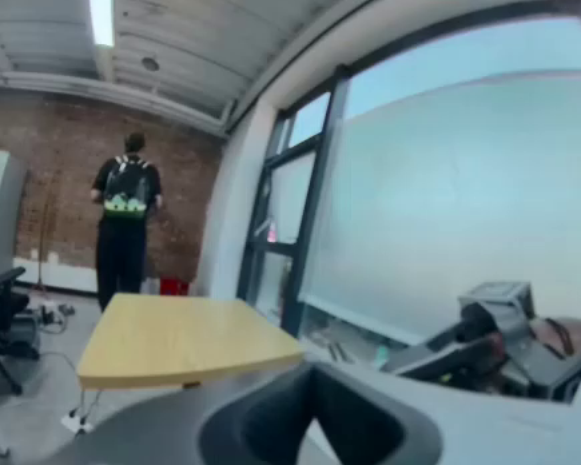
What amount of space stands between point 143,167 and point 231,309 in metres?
1.613

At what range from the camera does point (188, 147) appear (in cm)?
289.6

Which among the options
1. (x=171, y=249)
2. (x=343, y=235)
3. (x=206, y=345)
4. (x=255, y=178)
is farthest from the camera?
(x=171, y=249)

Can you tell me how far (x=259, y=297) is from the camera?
213.9cm

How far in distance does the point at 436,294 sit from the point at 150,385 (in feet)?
3.359

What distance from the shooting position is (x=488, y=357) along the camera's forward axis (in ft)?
0.342

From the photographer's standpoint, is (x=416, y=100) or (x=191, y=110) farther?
(x=191, y=110)

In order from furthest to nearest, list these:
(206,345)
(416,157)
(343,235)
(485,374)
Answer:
(343,235) → (416,157) → (206,345) → (485,374)

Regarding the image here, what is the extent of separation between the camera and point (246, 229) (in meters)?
2.164

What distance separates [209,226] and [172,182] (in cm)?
87.5

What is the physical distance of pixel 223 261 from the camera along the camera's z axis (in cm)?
203.7

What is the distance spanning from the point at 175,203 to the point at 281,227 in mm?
1894

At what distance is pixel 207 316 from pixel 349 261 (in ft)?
2.638

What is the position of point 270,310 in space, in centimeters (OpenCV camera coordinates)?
(-21.1, 77.5, 191.3)

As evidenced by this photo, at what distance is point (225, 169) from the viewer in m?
2.703

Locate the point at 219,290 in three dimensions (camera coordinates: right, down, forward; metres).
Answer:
(-0.749, 0.590, 2.008)

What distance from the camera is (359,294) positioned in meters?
1.019

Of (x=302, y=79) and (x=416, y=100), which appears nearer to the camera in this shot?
(x=416, y=100)

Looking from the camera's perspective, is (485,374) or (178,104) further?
(178,104)

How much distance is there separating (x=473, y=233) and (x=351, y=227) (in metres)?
0.655

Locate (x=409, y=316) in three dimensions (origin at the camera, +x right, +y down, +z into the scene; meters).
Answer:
(0.543, 0.373, 0.773)

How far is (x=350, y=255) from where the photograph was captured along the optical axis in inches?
44.67

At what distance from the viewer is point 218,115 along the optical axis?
308.2 centimetres
